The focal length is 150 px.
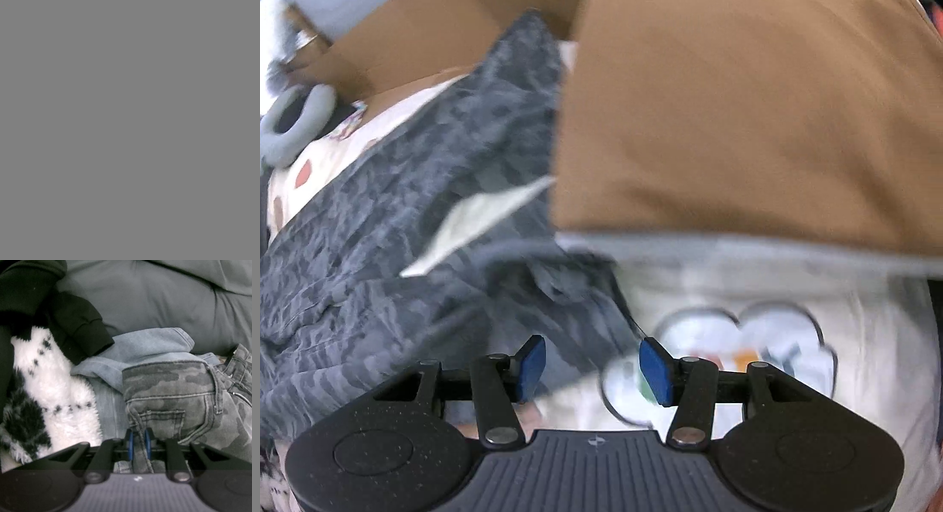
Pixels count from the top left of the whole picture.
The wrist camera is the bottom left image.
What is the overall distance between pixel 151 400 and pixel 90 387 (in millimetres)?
87

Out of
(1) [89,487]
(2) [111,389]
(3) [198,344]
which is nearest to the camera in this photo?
(1) [89,487]

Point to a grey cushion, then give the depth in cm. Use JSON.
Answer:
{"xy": [180, 294], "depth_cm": 22.9}

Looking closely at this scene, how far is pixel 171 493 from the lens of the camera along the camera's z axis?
0.144ft

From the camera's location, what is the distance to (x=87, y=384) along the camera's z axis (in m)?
0.192

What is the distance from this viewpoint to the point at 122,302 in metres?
0.228

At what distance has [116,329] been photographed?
0.811 ft

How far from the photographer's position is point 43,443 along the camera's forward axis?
10.0 cm

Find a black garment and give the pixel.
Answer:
(18, 305)

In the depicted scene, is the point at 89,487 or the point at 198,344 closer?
the point at 89,487

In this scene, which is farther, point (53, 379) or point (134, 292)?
point (134, 292)

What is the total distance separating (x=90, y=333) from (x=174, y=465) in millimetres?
186

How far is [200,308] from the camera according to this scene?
0.780ft

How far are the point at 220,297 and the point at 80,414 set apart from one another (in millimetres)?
326

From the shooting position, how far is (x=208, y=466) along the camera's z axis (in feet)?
0.186

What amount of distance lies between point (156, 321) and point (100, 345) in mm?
125

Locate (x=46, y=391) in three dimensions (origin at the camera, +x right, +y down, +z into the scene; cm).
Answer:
(-7.3, 0.4, 12.4)

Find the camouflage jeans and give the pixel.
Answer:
(180, 394)

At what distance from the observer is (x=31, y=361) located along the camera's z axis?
4.55 inches

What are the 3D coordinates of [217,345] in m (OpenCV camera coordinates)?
(0.196, -0.093, 0.273)
